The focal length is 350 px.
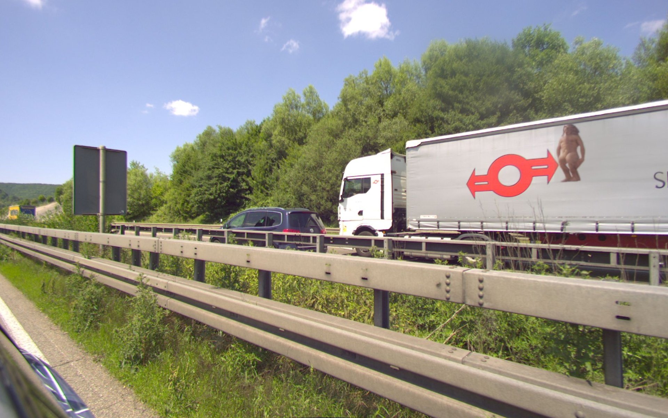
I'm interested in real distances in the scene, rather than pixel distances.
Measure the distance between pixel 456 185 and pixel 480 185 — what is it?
9.72 ft

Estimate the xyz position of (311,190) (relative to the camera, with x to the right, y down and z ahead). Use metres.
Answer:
(-1.50, -1.47, 31.02)

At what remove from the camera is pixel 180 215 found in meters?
52.1

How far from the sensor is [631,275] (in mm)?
3016

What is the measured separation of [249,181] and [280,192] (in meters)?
6.27

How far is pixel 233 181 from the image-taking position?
42578 millimetres

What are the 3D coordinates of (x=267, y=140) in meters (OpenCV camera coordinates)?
(-8.12, -8.57, 45.78)

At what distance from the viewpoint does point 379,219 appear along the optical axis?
40.6 feet

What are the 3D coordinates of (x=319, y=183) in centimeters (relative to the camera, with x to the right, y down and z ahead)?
(-78, -199, 2899)

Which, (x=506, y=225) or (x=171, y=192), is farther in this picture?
(x=171, y=192)

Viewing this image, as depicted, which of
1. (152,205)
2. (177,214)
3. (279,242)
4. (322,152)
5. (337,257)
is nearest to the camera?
(279,242)

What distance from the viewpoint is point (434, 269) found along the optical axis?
1023 centimetres

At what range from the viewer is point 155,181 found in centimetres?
6684

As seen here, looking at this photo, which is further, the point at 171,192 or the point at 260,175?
the point at 171,192

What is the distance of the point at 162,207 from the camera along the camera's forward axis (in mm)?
61061

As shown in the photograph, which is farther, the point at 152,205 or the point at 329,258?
the point at 152,205

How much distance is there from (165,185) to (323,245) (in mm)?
69092

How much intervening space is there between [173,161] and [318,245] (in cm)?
6818

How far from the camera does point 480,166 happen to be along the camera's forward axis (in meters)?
10.1

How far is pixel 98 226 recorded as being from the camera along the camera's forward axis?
1287cm

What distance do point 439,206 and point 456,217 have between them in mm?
1099

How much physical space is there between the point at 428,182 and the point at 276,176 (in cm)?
2977

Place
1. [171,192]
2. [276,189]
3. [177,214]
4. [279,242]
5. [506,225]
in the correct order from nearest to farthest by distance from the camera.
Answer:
[506,225], [279,242], [276,189], [177,214], [171,192]
